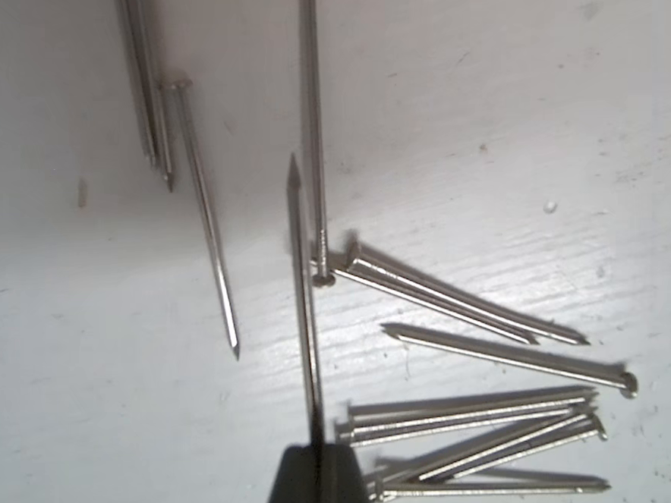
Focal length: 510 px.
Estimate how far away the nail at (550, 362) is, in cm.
14.9
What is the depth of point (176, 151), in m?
0.13
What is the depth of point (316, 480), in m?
0.08
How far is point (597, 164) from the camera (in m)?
0.14
